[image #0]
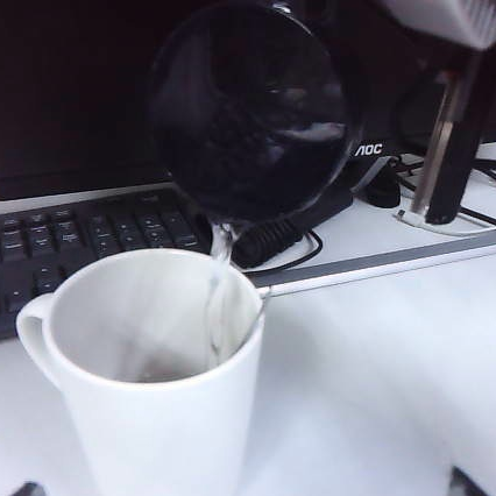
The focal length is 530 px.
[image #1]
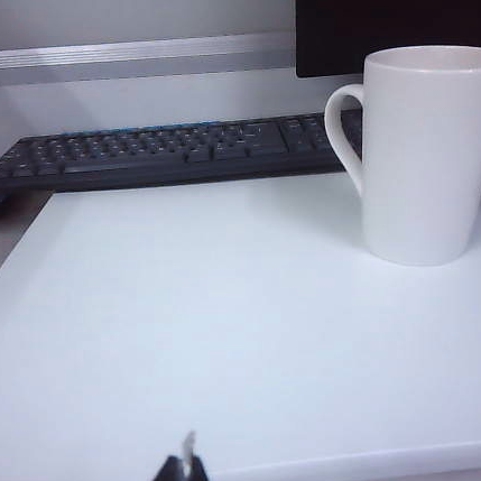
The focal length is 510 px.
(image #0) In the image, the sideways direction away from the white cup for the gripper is right.
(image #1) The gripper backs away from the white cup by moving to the left.
